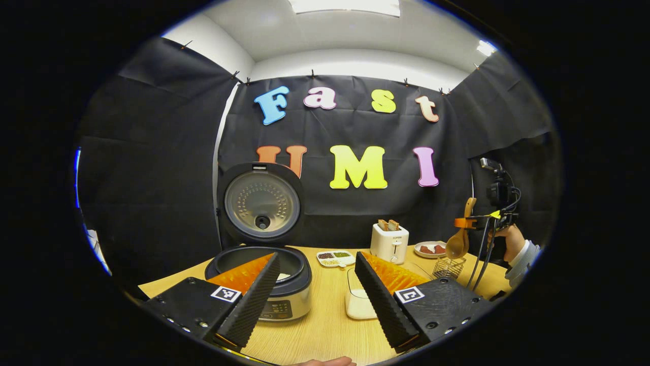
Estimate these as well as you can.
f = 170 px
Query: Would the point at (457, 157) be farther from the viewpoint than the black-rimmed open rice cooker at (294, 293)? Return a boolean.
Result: True
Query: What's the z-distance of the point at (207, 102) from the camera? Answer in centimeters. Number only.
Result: 67.8
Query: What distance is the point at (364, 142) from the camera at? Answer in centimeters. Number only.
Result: 89.9
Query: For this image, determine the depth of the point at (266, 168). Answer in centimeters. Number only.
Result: 33.5
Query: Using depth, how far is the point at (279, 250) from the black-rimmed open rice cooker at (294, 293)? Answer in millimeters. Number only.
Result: 171
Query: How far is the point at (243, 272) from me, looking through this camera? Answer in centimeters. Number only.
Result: 9.4
